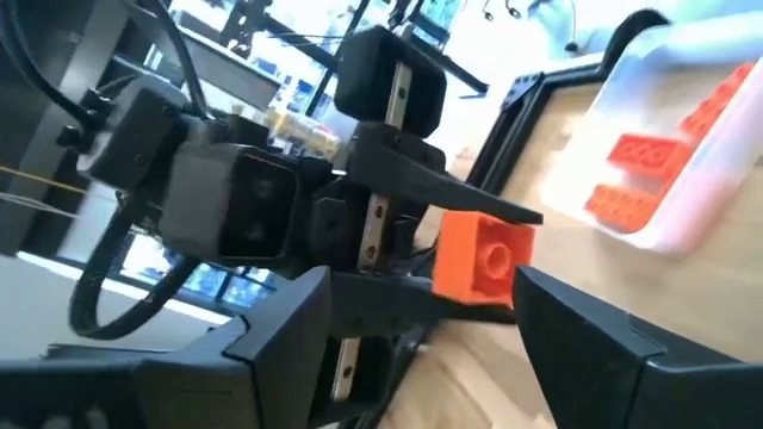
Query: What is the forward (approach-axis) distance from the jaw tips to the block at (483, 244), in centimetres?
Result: 4 cm forward.
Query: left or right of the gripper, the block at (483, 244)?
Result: Confirmed: right.
